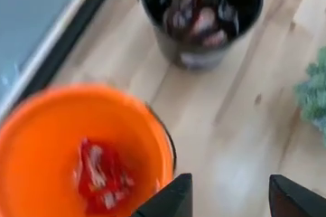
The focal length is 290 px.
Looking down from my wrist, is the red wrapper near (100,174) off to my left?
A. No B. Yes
B
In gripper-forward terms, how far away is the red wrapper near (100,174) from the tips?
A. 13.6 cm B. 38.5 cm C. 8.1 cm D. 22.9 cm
D
